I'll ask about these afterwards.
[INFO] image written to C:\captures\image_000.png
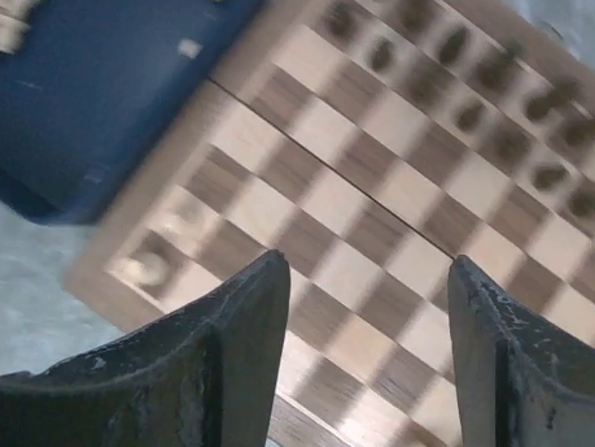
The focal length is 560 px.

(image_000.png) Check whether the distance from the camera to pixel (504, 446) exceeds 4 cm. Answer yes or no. Yes.
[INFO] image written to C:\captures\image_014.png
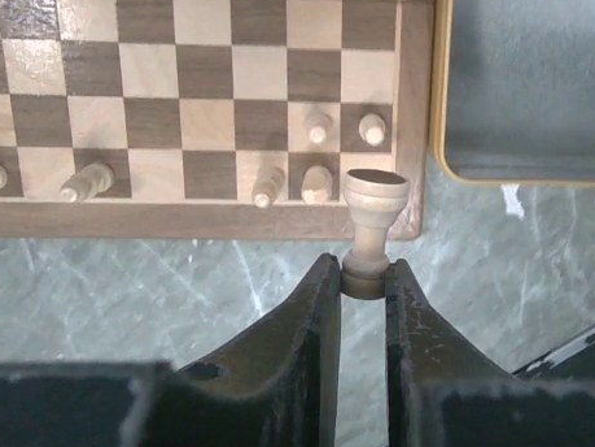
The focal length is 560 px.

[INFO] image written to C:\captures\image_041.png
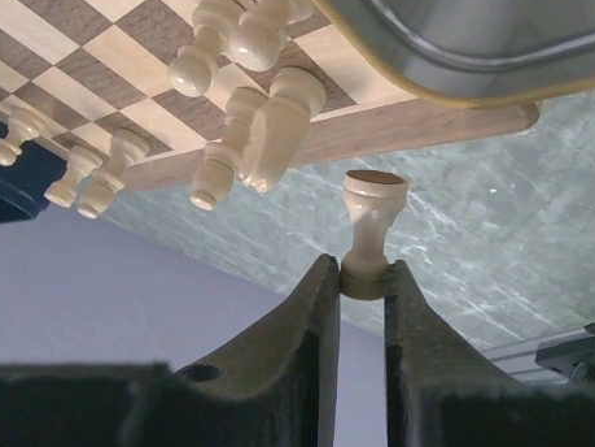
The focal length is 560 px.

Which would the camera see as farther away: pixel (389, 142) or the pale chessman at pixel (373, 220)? pixel (389, 142)
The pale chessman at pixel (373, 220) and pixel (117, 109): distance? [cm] 16.3
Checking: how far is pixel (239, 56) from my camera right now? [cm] 12.9
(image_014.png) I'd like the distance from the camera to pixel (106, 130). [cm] 33.9
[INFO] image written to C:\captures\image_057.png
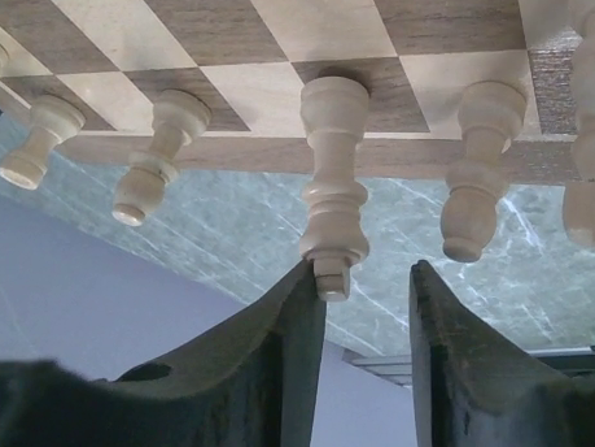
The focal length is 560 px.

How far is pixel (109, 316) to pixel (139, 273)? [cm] 3.9
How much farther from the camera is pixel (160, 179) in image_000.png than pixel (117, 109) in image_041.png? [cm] 7.7
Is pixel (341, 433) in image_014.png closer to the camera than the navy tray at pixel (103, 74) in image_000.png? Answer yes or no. Yes.
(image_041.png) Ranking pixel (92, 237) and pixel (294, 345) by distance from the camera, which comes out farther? pixel (92, 237)
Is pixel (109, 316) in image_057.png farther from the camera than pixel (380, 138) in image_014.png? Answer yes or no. Yes.
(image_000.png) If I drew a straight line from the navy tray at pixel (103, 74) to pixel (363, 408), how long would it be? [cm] 25.4
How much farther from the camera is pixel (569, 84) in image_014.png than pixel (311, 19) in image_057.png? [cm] 20.1
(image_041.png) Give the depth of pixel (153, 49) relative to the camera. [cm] 19.9
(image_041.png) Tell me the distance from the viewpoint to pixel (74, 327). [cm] 56.1
